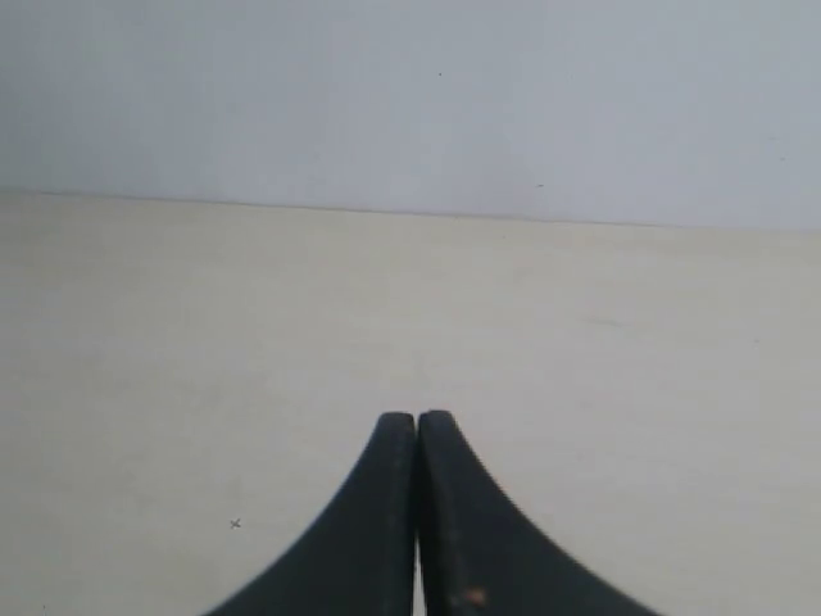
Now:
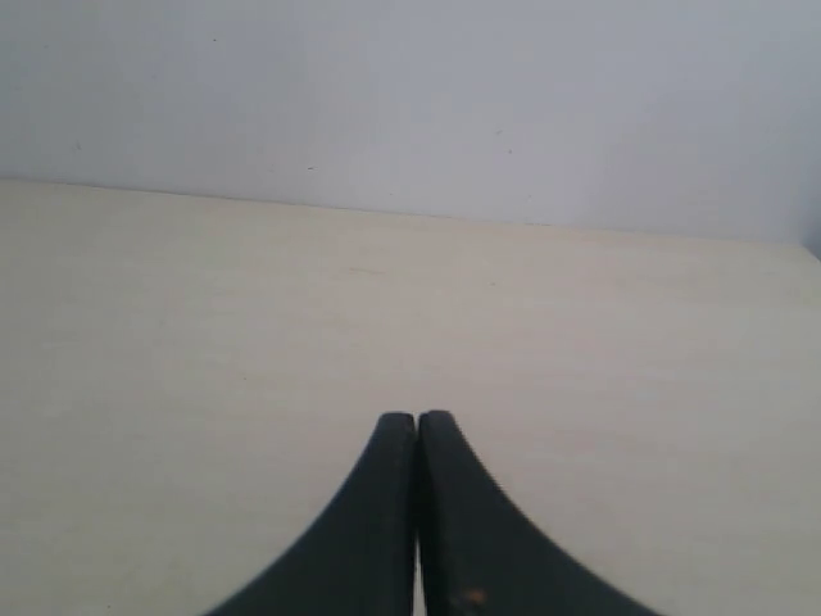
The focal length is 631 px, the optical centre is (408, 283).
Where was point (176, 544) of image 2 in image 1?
out of view
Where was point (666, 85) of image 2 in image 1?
out of view
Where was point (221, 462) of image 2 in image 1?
hidden
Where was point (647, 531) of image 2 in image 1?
out of view
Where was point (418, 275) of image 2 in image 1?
[671, 326]
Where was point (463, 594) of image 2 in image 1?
on the gripper
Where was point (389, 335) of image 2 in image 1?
[643, 419]
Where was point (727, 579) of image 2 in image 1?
out of view
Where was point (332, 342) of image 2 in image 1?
[584, 427]
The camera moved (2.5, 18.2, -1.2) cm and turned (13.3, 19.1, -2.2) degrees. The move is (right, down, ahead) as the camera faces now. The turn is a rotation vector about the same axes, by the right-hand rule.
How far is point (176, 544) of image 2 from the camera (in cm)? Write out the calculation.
Same point in image 1: out of view, so can't triangulate
Estimated depth ≈ 32.1 cm
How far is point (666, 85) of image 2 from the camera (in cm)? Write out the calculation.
Same point in image 1: out of view, so can't triangulate
Estimated depth ≈ 61.3 cm
